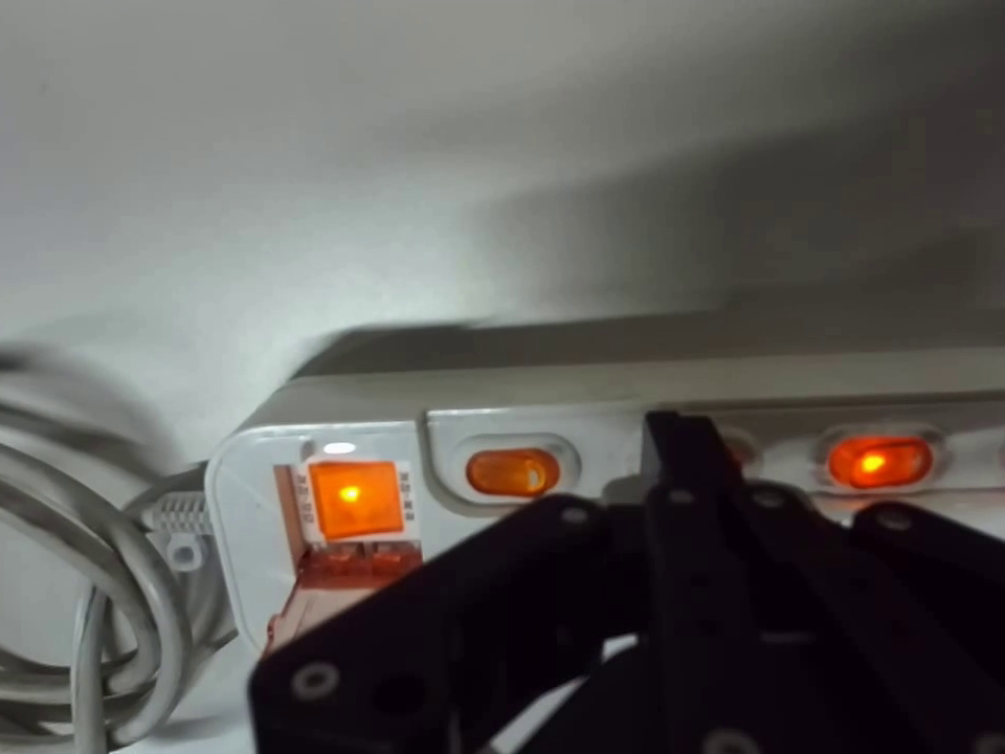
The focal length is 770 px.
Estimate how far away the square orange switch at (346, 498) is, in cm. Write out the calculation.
True size ≈ 2.1 cm
Edges: (316, 502), (399, 492)
Size in the image = √((399 − 316)² + (502 − 492)²) = 84 px
Depth = focal length × true size / size in the image = 770 × 2.1 / 84 = 19.2 cm
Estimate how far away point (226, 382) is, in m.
0.22
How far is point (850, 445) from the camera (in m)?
0.17
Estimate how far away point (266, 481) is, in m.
0.18
